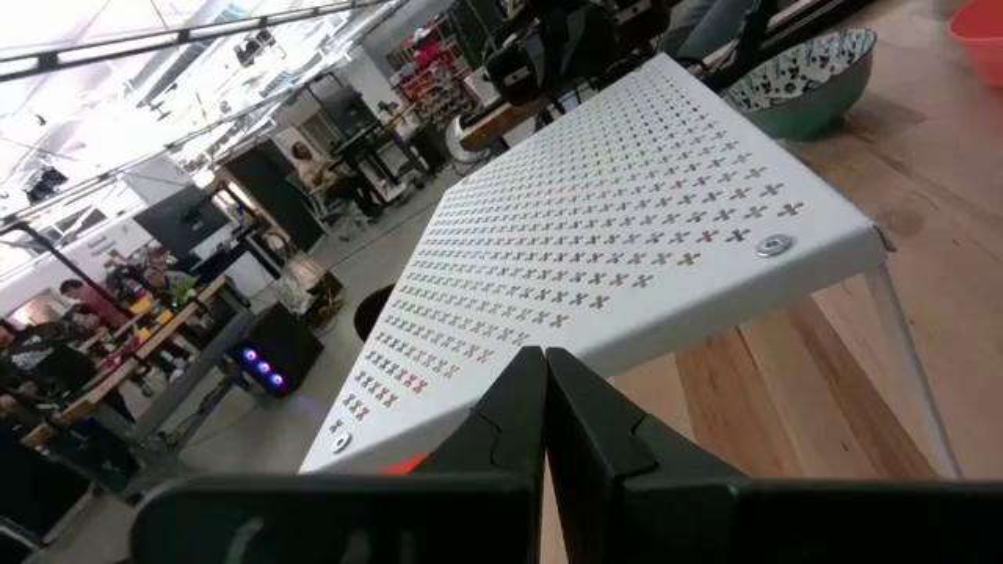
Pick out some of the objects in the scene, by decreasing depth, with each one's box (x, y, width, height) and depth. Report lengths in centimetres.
1. office chair: [285, 172, 83, 69]; 538.9 cm
2. black desk: [331, 122, 97, 83]; 513.8 cm
3. black monitor: [321, 86, 55, 53]; 503.3 cm
4. black desk: [186, 222, 98, 60]; 446.6 cm
5. black monitor: [135, 185, 94, 73]; 445.6 cm
6. black computer tower: [230, 304, 93, 94]; 356.6 cm
7. wooden workbench: [20, 276, 207, 172]; 325.2 cm
8. green speckled bowl: [724, 28, 152, 111]; 46.9 cm
9. white perforated metal rack: [301, 56, 655, 419]; 19.3 cm

